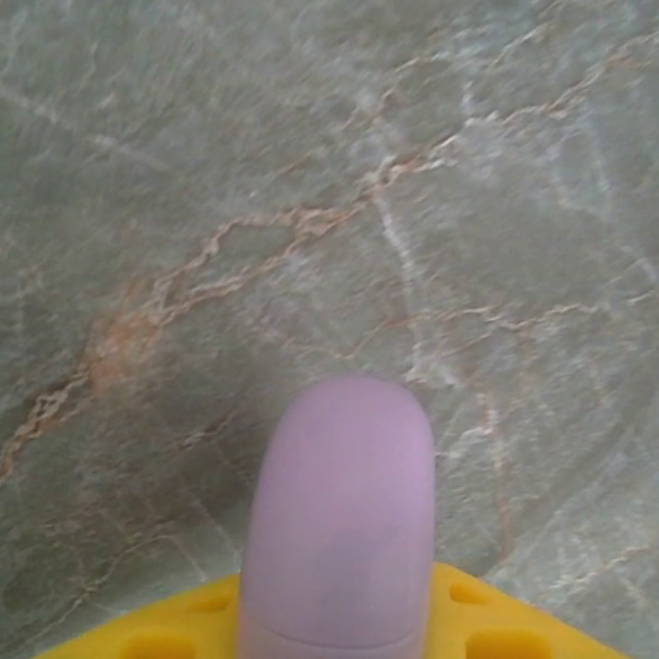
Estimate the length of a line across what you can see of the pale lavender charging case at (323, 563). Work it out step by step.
Physical size ~ 1.9 cm
Endpoints: (243, 558), (430, 570)
Size in pixels = sqrt((430 - 243)**2 + (570 - 558)**2) = 187 px
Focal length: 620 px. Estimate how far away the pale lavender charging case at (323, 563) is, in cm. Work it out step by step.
Depth = focal length * physical size / size in pixels = 620 * 1.9 / 187 = 6.3 cm
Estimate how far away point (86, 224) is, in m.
0.105
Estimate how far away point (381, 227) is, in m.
0.132
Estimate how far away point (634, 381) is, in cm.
16.9
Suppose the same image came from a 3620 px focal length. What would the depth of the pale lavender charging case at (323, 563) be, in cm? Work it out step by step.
Depth = focal length * physical size / size in pixels = 3620 * 1.9 / 187 = 36.8 cm
